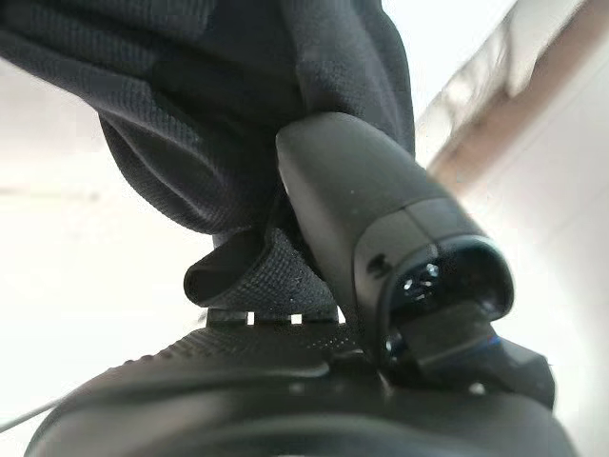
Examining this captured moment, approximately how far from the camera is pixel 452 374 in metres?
0.05

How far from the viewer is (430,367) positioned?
4.5 centimetres

